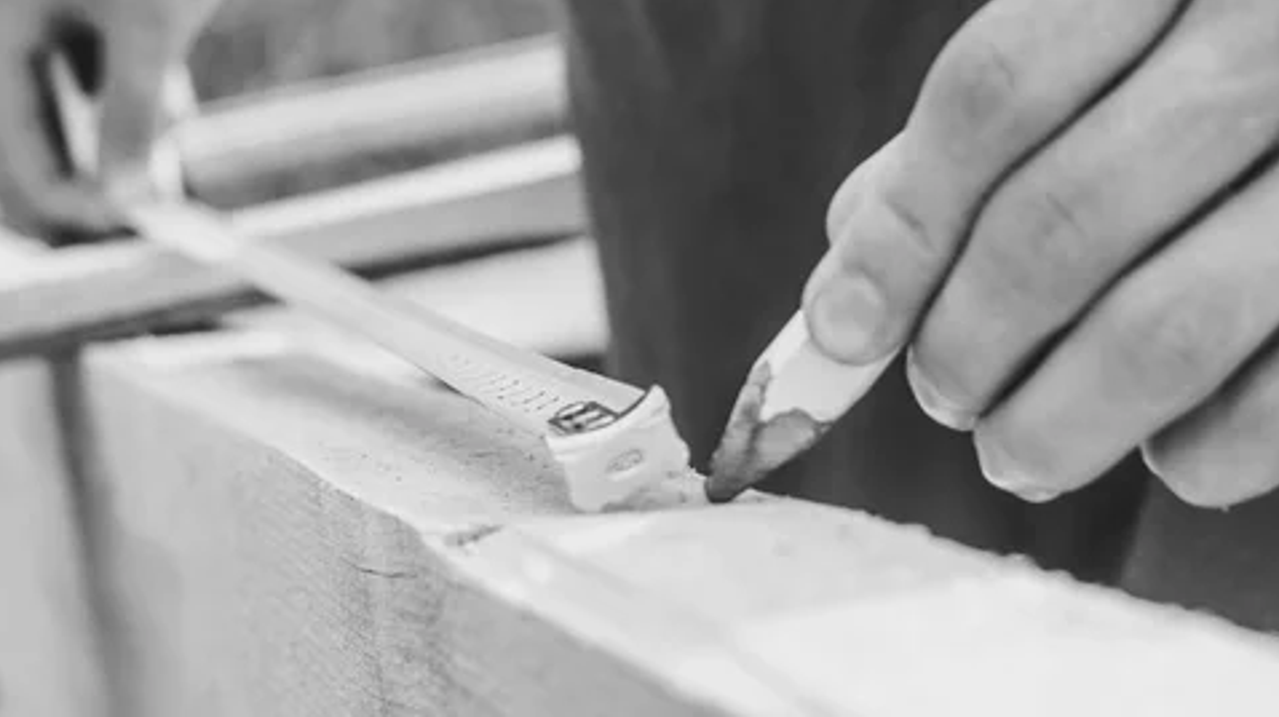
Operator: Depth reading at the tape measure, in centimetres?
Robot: 101.4 centimetres
